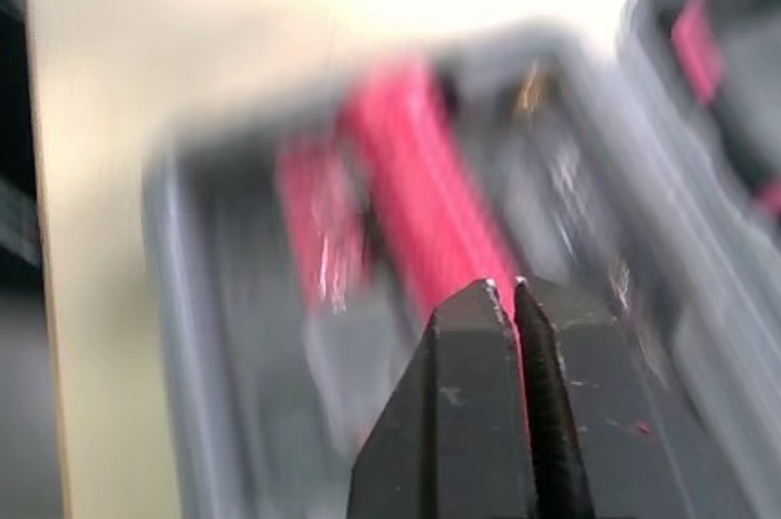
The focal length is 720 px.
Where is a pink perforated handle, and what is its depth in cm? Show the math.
Location: (447, 243)
Endpoints: (379, 221), (472, 182)
Size in pixels = √((472 − 379)² + (221 − 182)²) = 101 px
Actual size ≈ 2.4 cm
Depth = focal length × actual size / size in pixels = 720 × 2.4 / 101 = 17.1 cm
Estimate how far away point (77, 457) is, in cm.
17.9
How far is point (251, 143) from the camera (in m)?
0.187
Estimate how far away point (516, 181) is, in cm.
17.8
